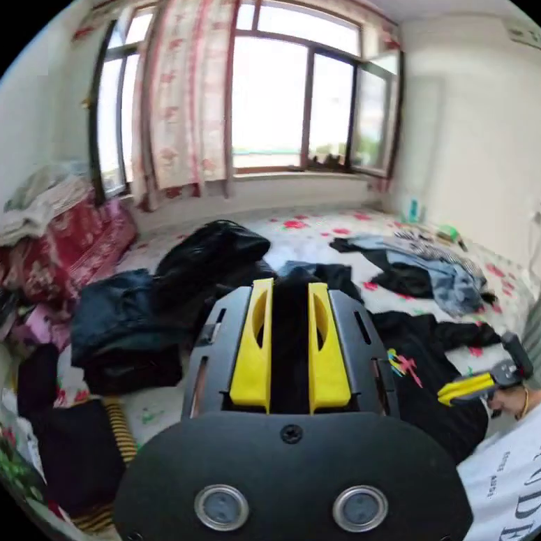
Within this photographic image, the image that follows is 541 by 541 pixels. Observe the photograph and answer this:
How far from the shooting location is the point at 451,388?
34.6 centimetres

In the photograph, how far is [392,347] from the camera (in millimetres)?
547

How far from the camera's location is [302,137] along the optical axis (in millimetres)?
1870

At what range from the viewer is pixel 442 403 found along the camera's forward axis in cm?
33.3

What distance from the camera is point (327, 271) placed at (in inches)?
30.83

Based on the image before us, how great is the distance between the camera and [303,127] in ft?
5.948

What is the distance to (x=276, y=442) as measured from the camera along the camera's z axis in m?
0.042
